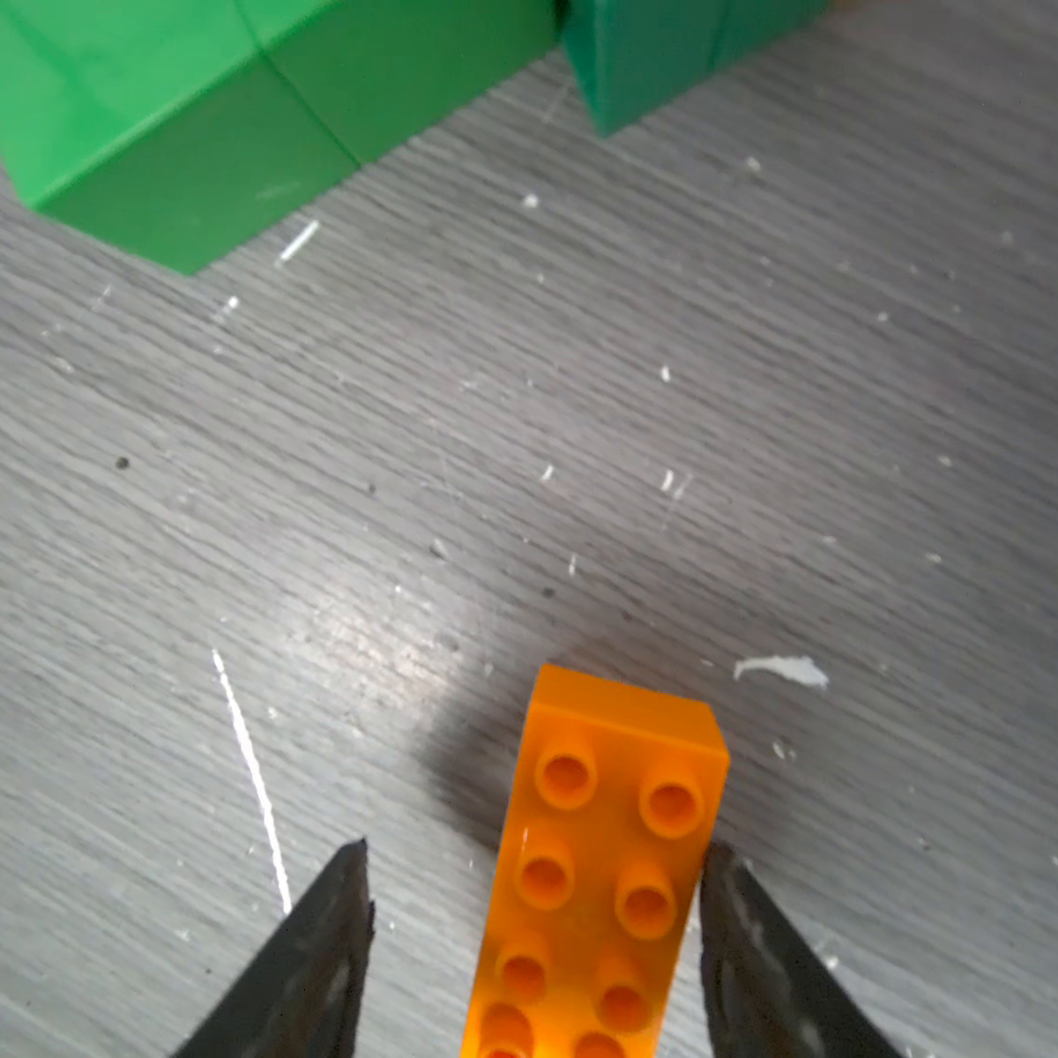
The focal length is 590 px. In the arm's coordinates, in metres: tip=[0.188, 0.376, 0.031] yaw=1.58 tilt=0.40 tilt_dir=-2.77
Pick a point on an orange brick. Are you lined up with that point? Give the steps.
Orange brick: at (608, 871)
Going straight down, the gripper lands at: (548, 872)
Offset right in the picture ≈ 0.010 m
Offset up in the picture ≈ 0.009 m
Picture right, in the arm's axes = (cos(yaw), sin(yaw)) = (cos(1.58), sin(1.58)) = (-0.009, 1.000)
Picture up, in the arm's axes = (-sin(yaw), cos(yaw)) = (-1.000, -0.009)
Move = offset right · picture right + offset up · picture up = 0.010 · (-0.009, 1.000) + 0.009 · (-1.000, -0.009) = (-0.009, 0.010) m
New position = tip + move = (0.188, 0.376) + (-0.009, 0.010) = (0.179, 0.386) m
Distance to move = √((-0.009)² + 0.010²) = 0.013 m
Lined up (within 0.02 m)? 0.013 < 0.02, so yes
